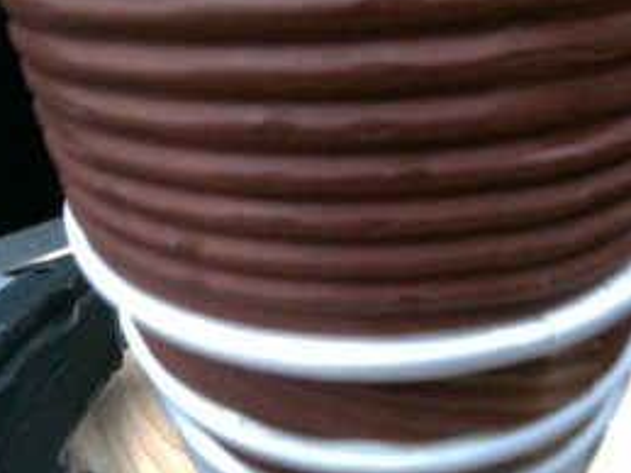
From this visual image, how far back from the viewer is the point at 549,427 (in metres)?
0.07

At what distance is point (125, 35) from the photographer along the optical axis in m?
0.04

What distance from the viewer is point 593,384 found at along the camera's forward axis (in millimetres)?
65

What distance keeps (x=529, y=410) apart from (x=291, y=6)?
5.3cm

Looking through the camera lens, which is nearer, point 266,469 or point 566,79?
point 566,79

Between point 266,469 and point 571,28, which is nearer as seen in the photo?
point 571,28

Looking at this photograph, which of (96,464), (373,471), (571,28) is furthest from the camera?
(96,464)

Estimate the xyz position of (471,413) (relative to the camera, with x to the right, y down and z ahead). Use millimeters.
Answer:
(18, 20, 61)

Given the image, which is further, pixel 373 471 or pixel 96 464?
pixel 96 464

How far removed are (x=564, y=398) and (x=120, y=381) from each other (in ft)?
1.25

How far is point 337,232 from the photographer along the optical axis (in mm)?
48

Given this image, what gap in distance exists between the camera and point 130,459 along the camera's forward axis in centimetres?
34.5

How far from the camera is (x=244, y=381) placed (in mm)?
61

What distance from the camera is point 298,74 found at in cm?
4.1

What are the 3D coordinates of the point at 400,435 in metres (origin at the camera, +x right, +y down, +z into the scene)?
(0.010, 0.023, 0.062)

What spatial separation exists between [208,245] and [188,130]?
12 mm

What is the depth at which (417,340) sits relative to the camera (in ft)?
0.18

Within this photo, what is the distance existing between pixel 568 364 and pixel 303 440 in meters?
0.03

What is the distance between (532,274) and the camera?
5.2cm

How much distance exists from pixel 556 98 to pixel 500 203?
1.0cm

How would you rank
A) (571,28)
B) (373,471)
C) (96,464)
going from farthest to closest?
(96,464) > (373,471) > (571,28)

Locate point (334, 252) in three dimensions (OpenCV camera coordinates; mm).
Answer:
(2, 1, 49)
